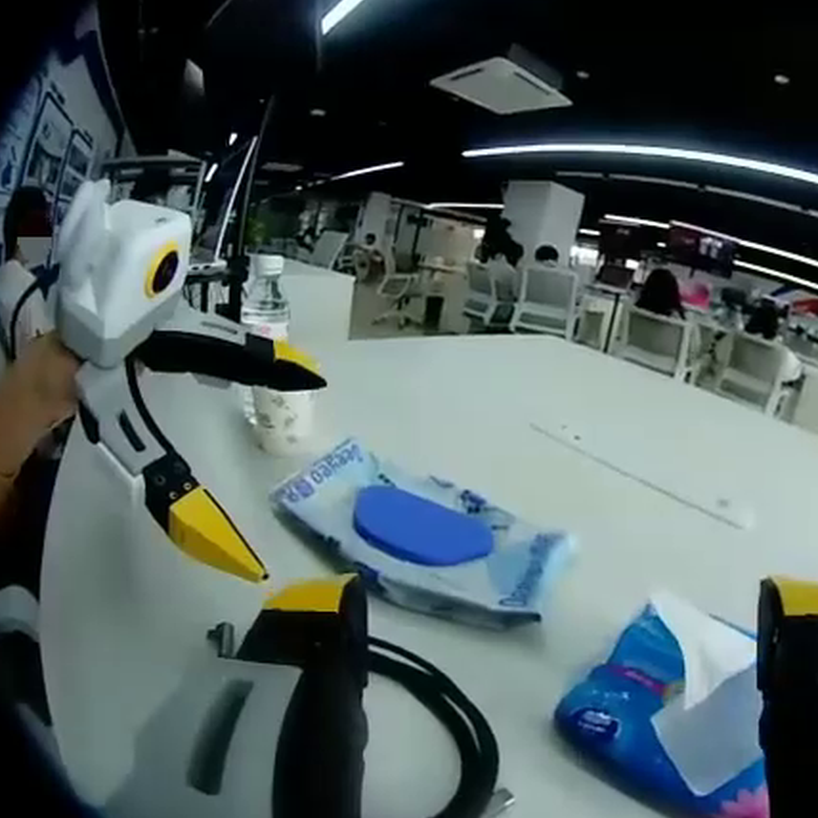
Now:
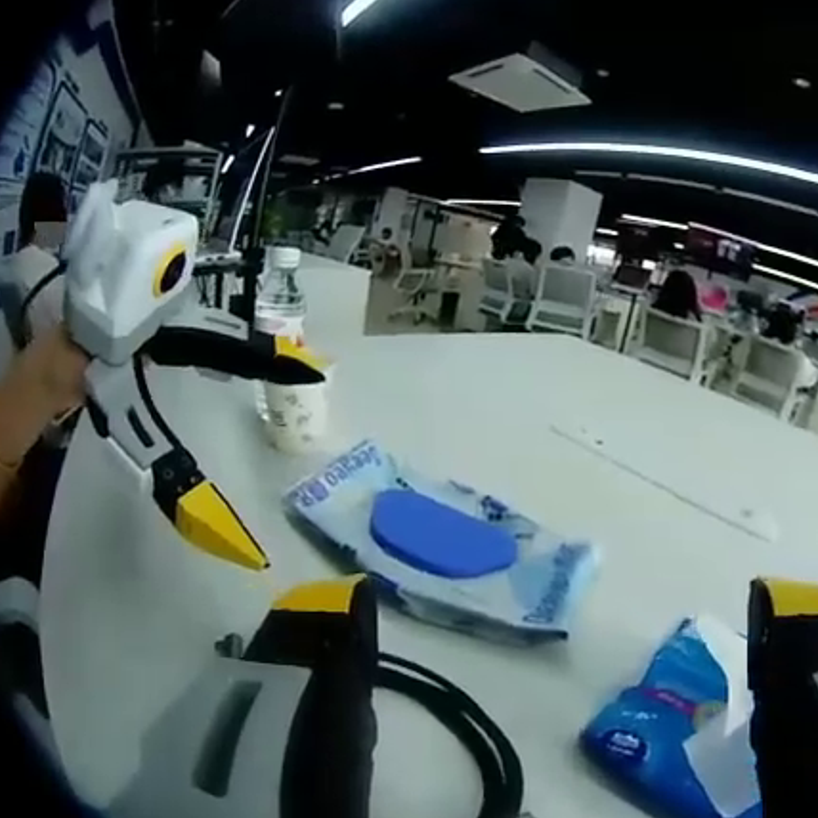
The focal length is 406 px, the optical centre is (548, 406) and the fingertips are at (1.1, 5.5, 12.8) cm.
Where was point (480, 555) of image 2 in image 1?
[459, 545]
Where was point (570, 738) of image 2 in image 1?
[545, 717]
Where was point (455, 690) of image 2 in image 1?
[436, 673]
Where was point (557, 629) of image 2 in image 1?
[530, 612]
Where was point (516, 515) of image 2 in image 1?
[494, 507]
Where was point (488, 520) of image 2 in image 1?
[467, 513]
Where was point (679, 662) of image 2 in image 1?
[646, 641]
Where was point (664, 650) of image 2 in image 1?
[630, 629]
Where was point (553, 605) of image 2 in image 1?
[527, 591]
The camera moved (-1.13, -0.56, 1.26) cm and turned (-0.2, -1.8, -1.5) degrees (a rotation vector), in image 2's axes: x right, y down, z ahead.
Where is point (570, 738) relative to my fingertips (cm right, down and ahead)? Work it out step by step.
Same point in image 1: (545, 717)
Lens distortion: too large to triangulate
Depth ~ 15.1 cm
Right of the camera ~ 1.1 cm
Down from the camera ~ 16.6 cm
Offset = (right, down, depth) - fingertips = (1.1, 16.6, 15.1) - (1.1, 5.5, 12.8) = (0.0, 11.1, 2.3) cm
Between the fingers? no
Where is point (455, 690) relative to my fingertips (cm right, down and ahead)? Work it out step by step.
Same point in image 1: (436, 673)
Lens distortion: too large to triangulate
Depth ~ 15.8 cm
Right of the camera ~ -4.5 cm
Down from the camera ~ 13.9 cm
Offset = (right, down, depth) - fingertips = (-4.5, 13.9, 15.8) - (1.1, 5.5, 12.8) = (-5.6, 8.4, 3.0) cm
Between the fingers? no
